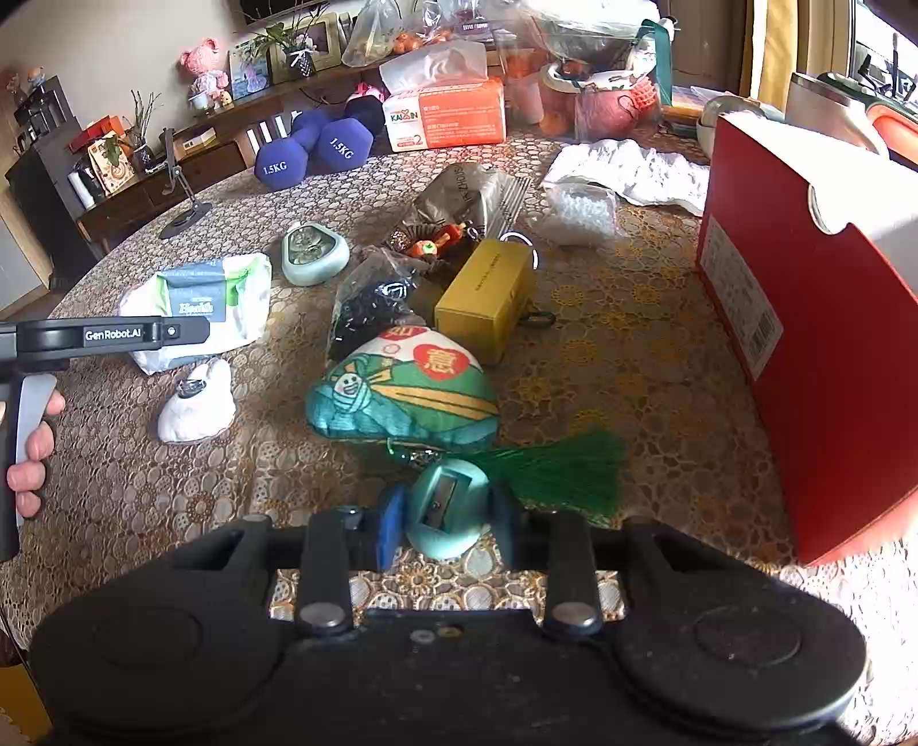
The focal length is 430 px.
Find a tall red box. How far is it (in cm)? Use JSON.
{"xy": [803, 344], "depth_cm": 13.2}
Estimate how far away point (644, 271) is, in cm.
24.9
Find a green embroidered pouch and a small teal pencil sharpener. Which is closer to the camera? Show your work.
Green embroidered pouch: pixel (401, 397), depth ~ 16.6 cm
Small teal pencil sharpener: pixel (444, 511), depth ~ 12.6 cm
Depths: 12.6 < 16.6
Closer: small teal pencil sharpener
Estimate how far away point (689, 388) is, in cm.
19.1
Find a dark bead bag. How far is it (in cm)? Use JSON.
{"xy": [366, 299], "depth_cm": 20.4}
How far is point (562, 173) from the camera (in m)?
0.345
